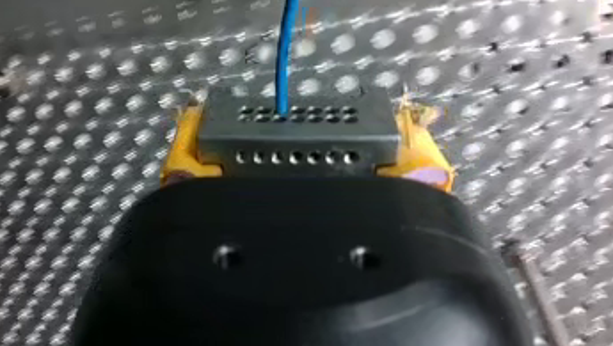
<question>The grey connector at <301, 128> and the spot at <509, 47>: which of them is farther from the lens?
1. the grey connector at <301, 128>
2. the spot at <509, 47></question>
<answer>2</answer>
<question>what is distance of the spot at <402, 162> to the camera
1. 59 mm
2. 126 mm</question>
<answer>2</answer>
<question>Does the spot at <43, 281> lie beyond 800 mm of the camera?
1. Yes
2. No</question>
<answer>2</answer>
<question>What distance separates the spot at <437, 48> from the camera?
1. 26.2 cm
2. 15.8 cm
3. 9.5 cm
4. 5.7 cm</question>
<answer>1</answer>
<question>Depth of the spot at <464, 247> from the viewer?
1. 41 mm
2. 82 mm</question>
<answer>2</answer>
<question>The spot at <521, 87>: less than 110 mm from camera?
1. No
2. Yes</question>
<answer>1</answer>
